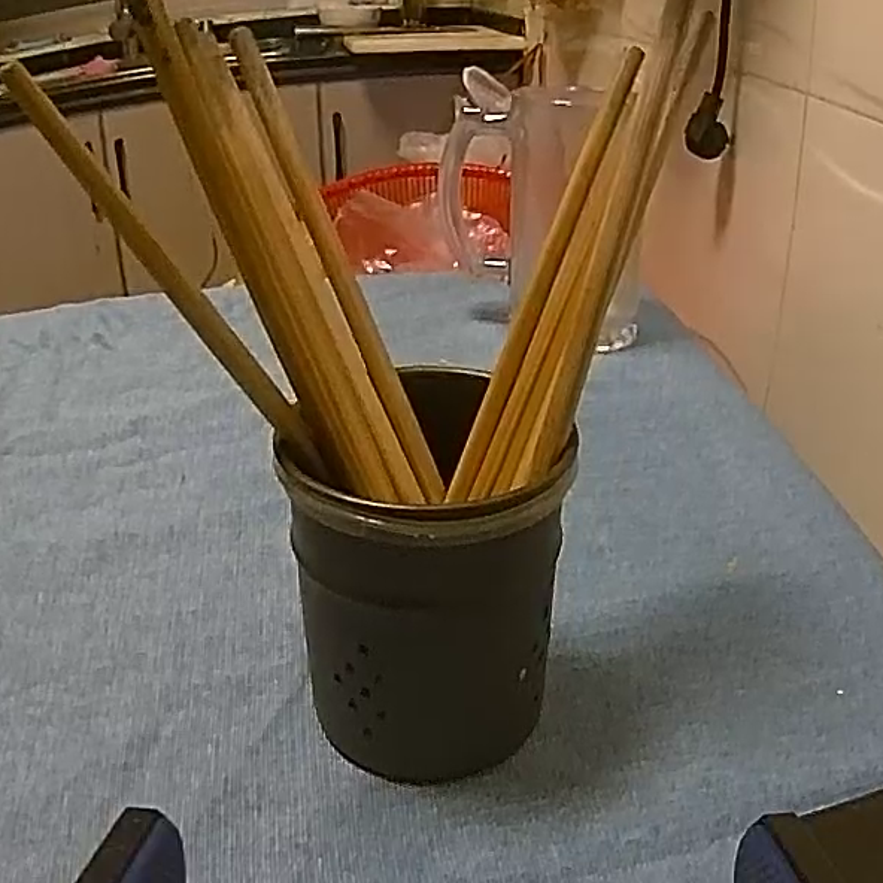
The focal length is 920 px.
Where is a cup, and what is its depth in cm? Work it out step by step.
Location: (431, 621)
Edge pixels: (304, 614), (551, 606)
Apparent size = √((551 - 304)² + (614 - 606)²) = 247 px
True size ≈ 6.8 cm
Distance from the camera = focal length · true size / apparent size = 920 · 6.8 / 247 = 25.3 cm
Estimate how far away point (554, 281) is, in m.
0.247
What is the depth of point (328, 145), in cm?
139.7
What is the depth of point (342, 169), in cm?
142.5
